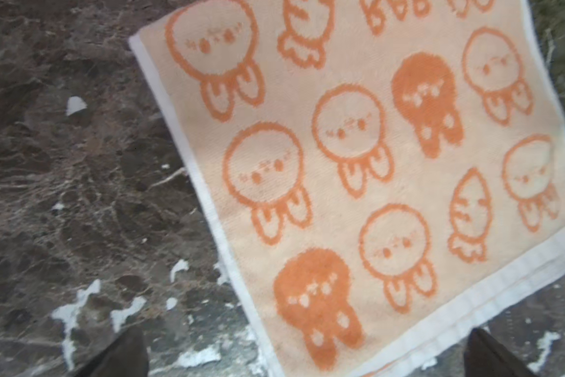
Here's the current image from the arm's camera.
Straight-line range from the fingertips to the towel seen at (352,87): 153 mm.
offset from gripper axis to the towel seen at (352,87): 34 mm right, 32 mm up.
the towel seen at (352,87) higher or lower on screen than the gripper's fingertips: Higher.
